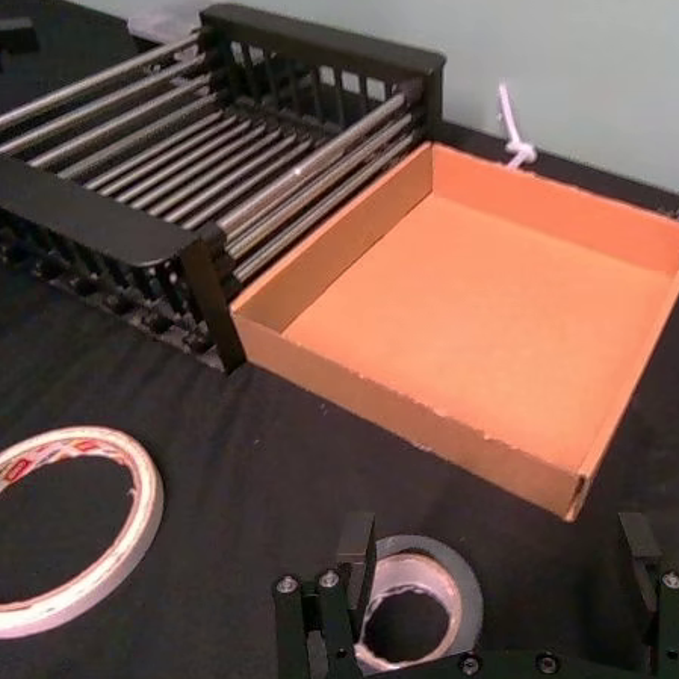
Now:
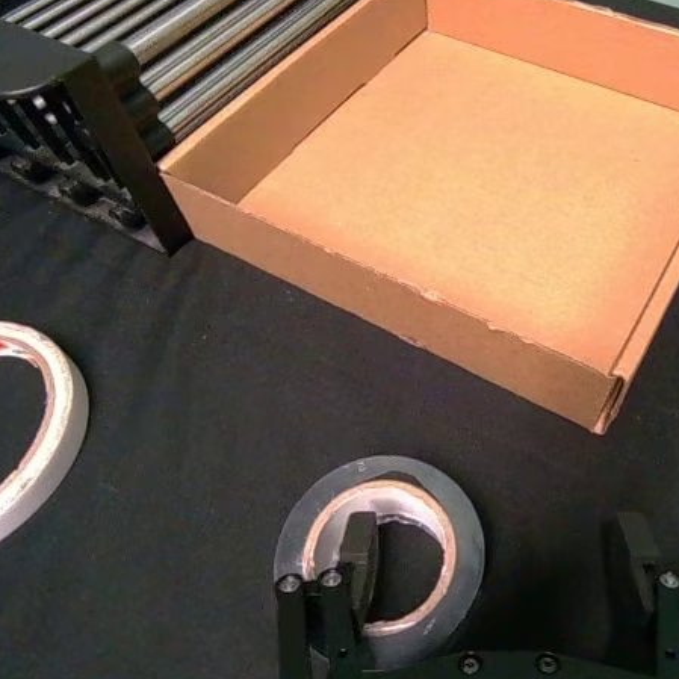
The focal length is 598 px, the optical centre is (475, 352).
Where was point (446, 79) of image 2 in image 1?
[448, 234]
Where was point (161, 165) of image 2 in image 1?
[232, 307]
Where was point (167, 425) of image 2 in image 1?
[227, 512]
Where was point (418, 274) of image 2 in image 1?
[427, 392]
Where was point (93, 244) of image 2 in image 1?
[164, 364]
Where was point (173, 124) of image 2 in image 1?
[242, 274]
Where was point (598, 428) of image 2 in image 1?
[569, 516]
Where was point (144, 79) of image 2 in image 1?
[227, 245]
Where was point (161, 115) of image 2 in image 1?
[235, 270]
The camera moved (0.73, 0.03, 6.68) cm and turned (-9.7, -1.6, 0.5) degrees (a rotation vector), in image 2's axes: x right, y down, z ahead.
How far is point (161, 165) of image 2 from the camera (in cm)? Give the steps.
In image 1: (232, 307)
Lens distortion: small
Corrected for the turn = (232, 307) rotated by (9.7, 1.6, -0.5) degrees = (244, 206)
Shift in x = 244 − 161 = 83 px
Pixels from centre = 244 − 475 = -231 px
Depth = (focal length × move right − pixels from centre × move ahead) / shift = (598 × 0.73 − (-231) × 6.68) / 83 = (436.54 − (-1543.08)) / 83 = 1979.62 / 83 = 23.9 cm
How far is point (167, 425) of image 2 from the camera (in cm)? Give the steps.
In image 1: (227, 512)
Lens distortion: small
Corrected for the turn = (227, 512) rotated by (9.7, 1.6, -0.5) degrees = (254, 408)
Shift in x = 254 − 167 = 87 px
Pixels from centre = 254 − 475 = -221 px
Depth = (focal length × move right − pixels from centre × move ahead) / shift = (598 × 0.73 − (-221) × 6.68) / 87 = (436.54 − (-1476.28)) / 87 = 1912.82 / 87 = 22.0 cm
